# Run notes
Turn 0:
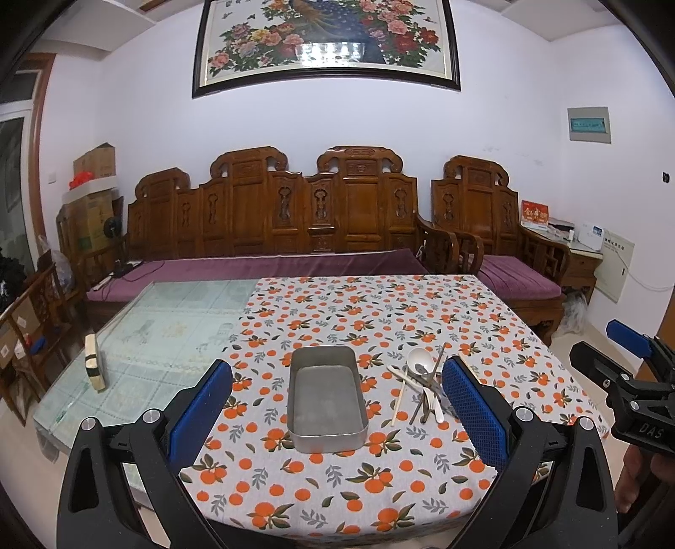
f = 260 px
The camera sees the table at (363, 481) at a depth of 0.30m.
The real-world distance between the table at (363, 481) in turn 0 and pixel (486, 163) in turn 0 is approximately 1.87m.
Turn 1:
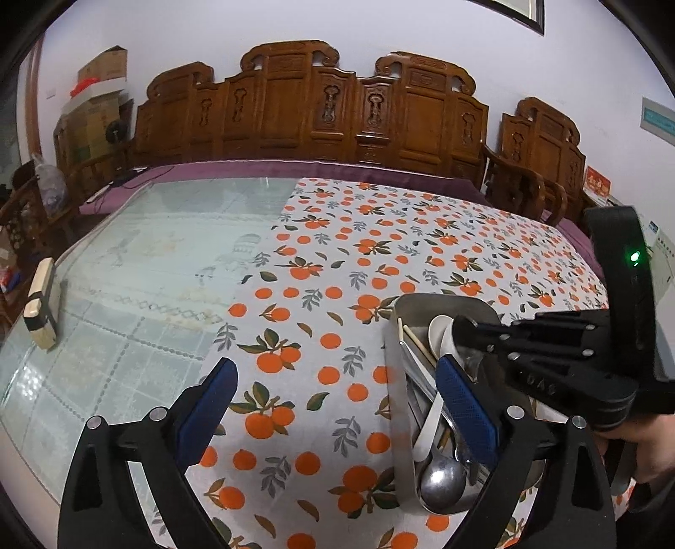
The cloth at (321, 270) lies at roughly 0.36m from the camera.
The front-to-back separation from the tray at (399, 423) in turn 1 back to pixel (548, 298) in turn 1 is 0.17m.
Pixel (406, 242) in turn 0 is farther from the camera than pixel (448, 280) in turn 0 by 0.62m.
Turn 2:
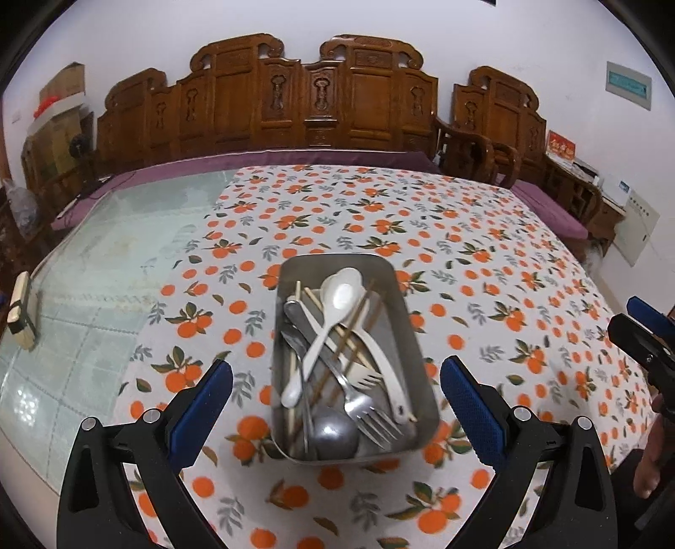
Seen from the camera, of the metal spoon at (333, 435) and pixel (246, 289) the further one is pixel (246, 289).
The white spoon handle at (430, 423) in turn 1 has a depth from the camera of 0.20m.
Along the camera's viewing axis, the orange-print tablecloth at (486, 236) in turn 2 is 0.45m out.
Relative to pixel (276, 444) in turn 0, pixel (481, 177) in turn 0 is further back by 1.09m.
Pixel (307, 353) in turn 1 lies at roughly 0.26m from the camera.
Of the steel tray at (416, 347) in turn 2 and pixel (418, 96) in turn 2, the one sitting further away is pixel (418, 96) in turn 2.
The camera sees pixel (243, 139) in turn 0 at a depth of 1.40m.
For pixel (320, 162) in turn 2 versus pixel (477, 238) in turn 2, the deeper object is pixel (320, 162) in turn 2.
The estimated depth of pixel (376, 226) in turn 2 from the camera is 0.44m.
